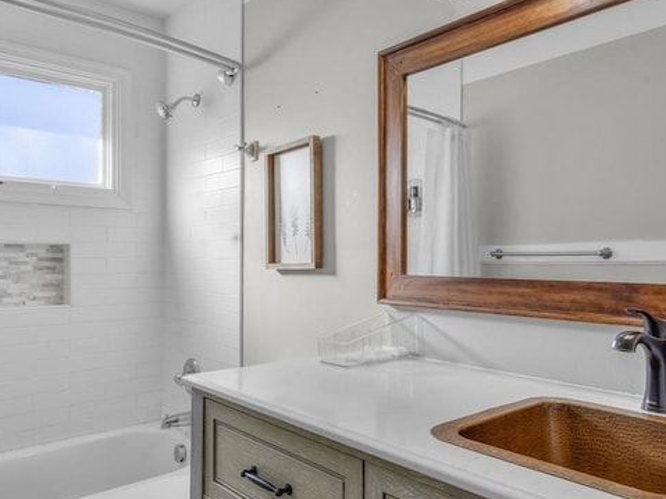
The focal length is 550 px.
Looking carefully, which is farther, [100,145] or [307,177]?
[100,145]

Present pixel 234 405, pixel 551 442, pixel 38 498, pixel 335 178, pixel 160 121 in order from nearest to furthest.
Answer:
pixel 551 442 → pixel 234 405 → pixel 335 178 → pixel 38 498 → pixel 160 121

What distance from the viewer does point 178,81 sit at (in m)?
3.04

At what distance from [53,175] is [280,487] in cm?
228

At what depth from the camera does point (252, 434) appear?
1.24 metres

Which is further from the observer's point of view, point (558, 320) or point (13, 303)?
point (13, 303)

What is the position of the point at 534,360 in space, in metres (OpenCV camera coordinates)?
(0.50, 0.27, 1.33)

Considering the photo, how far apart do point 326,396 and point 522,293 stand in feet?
1.80

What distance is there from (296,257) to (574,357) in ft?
3.79

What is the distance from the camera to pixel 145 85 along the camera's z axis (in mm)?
3095

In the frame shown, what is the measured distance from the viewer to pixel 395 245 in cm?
170

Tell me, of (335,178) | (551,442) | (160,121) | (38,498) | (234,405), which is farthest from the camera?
(160,121)

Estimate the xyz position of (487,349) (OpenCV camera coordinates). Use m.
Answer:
(0.41, 0.27, 1.45)

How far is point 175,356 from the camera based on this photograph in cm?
303

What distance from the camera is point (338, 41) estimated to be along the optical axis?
1955mm

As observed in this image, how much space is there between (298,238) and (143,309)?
4.44ft

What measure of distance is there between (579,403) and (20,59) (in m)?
2.84

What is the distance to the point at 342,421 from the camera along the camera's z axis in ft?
3.36

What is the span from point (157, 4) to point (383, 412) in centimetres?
272

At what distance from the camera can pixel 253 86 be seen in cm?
245

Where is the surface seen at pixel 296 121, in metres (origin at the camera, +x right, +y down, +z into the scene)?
(-0.14, -0.50, 2.17)

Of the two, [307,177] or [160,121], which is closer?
[307,177]

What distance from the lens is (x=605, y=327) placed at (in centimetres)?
119
